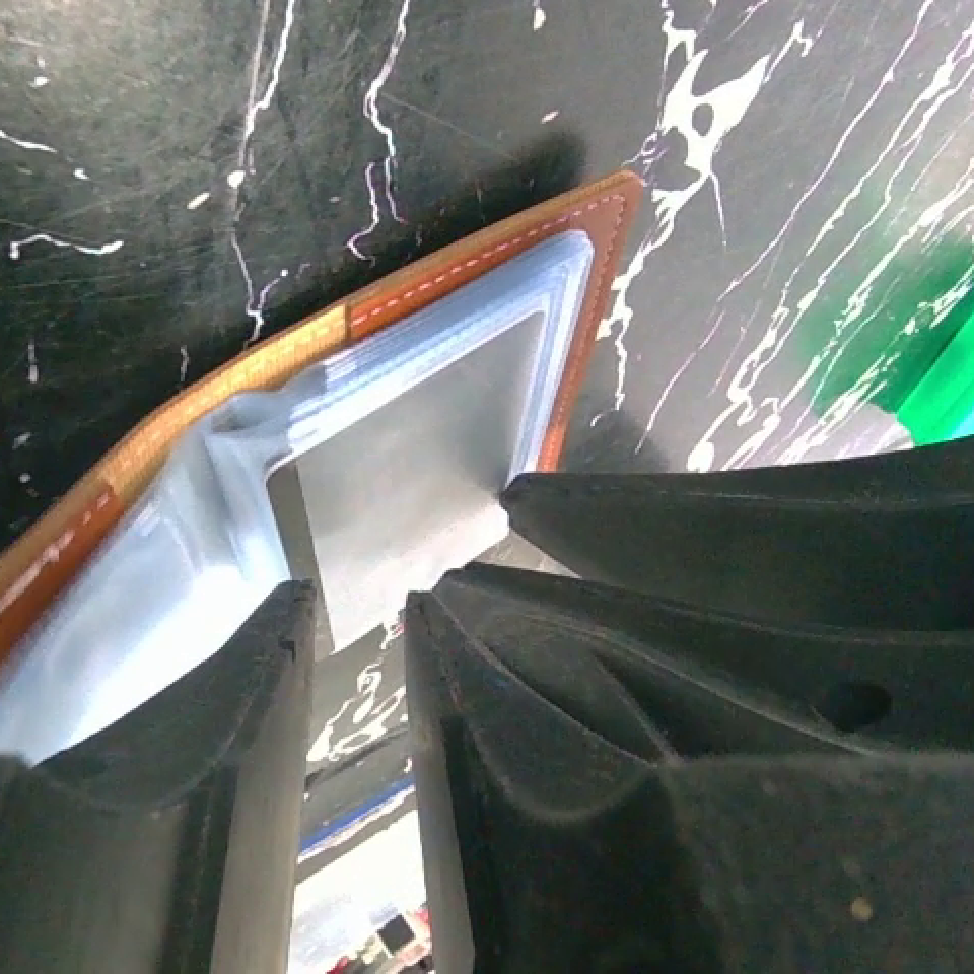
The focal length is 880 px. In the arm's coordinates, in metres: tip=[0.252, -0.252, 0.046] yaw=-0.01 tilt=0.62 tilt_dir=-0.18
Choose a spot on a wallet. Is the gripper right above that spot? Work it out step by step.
Wallet: at (321, 467)
Where the gripper would land: (308, 542)
Offset right in the picture ≈ 0.004 m
Offset up in the picture ≈ 0.020 m
Picture right, in the arm's axes = (cos(yaw), sin(yaw)) = (cos(-0.01), sin(-0.01)) = (1.000, -0.010)
Picture up, in the arm's axes = (-sin(yaw), cos(yaw)) = (0.010, 1.000)
Move = offset right * picture right + offset up * picture up = 0.004 * (1.000, -0.010) + 0.020 * (0.010, 1.000) = (0.004, 0.020) m
Target = tip + move = (0.252, -0.252) + (0.004, 0.020) = (0.256, -0.232) m
Length of the move = sqrt(0.004^2 + 0.020^2) = 0.02040 m
Lined up (within 0.02 m)? 0.02040 >= 0.02, so no
